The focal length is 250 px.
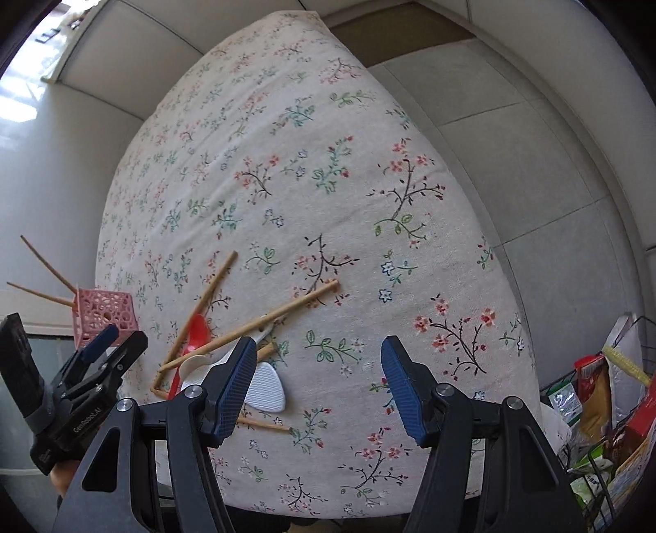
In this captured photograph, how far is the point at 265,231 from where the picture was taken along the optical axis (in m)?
0.21

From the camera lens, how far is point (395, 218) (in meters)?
0.17

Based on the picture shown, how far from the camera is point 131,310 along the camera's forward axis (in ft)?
1.03

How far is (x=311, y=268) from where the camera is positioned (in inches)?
7.54

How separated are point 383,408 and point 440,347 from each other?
5.9 centimetres

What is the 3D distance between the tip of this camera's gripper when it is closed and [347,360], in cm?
5.3

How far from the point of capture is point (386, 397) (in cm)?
15.9

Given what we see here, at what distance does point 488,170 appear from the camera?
0.41 m

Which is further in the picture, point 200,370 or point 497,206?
point 497,206

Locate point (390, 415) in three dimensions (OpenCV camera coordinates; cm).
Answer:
(5.0, 9.9, 15.6)

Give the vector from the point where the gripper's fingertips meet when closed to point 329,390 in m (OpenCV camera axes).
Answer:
(0.006, 0.049, 0.048)

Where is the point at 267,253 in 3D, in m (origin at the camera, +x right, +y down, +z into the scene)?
(-0.045, -0.020, 0.211)

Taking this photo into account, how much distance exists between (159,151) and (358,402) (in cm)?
48.9

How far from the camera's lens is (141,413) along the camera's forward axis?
2.38 inches

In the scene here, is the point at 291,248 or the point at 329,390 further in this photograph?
the point at 291,248

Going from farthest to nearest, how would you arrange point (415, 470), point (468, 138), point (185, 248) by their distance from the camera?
1. point (468, 138)
2. point (185, 248)
3. point (415, 470)

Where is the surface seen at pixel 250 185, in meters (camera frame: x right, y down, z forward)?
(-0.069, -0.090, 0.229)

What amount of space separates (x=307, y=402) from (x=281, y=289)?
95mm

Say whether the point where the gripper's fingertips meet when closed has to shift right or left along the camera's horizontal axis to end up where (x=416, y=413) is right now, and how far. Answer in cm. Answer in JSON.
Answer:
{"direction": "right", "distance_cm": 3.0}

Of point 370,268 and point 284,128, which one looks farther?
point 284,128

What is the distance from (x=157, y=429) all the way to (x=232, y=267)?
182 mm

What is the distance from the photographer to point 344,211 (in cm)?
18.4

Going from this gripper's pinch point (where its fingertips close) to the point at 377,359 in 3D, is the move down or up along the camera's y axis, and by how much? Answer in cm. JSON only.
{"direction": "down", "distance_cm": 2.1}

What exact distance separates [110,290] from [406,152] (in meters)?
0.53

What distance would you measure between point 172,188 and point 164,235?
0.245ft

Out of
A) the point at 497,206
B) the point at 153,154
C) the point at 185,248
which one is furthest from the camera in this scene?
the point at 497,206

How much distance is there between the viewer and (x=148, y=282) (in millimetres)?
299
